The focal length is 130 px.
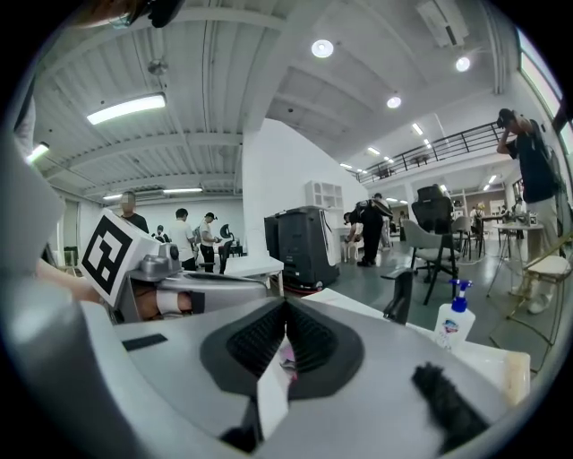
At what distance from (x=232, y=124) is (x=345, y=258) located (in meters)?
3.54

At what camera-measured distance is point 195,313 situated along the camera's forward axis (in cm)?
9.5

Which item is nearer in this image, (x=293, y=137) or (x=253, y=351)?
(x=253, y=351)

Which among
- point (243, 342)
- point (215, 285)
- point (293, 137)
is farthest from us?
point (293, 137)

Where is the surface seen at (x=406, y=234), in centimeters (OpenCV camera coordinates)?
(116.4, 3.3, 111.3)

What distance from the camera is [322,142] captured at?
6.38m

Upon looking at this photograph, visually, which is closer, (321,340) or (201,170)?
(321,340)

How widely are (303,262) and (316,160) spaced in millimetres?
2879

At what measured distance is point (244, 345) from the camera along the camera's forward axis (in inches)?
2.49

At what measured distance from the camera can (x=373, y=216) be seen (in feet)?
6.69

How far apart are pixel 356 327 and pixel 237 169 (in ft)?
11.60

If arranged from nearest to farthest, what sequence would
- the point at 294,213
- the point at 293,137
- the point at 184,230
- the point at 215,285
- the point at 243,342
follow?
the point at 243,342
the point at 215,285
the point at 294,213
the point at 184,230
the point at 293,137

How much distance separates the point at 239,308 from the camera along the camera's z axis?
83 millimetres

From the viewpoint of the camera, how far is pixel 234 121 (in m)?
1.73

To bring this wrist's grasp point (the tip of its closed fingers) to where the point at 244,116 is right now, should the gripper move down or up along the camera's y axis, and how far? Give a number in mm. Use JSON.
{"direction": "up", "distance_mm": 1842}

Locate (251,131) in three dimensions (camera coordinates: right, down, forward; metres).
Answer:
(-0.591, -1.505, 1.721)

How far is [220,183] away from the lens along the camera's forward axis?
147.44 inches

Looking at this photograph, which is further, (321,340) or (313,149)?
(313,149)

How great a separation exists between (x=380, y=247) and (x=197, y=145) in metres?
5.04

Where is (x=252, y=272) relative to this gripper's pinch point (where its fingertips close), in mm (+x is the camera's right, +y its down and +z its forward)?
(-282, 264, 892)

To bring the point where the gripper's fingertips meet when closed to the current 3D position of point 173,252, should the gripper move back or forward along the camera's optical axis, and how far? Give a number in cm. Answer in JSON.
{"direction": "forward", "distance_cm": 2.3}

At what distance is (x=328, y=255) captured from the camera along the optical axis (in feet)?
5.49

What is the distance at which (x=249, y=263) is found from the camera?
3.977 ft

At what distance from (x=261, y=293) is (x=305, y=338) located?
66 millimetres

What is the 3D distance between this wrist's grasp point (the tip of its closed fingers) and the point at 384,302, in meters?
1.50

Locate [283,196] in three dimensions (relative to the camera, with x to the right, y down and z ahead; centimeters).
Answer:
(-14.2, -70.2, 270.2)

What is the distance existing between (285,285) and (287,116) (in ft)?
20.51
